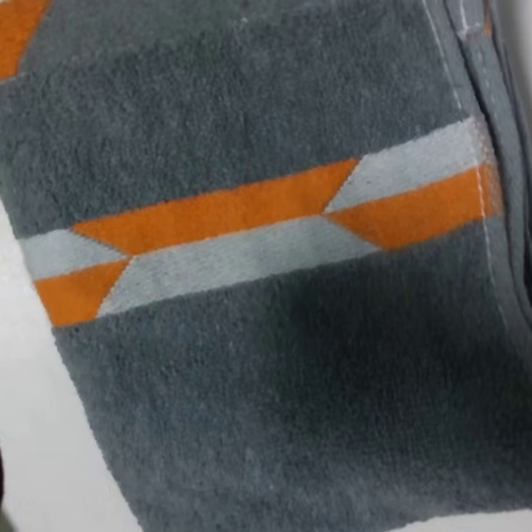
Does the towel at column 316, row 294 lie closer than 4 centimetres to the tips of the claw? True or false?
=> false
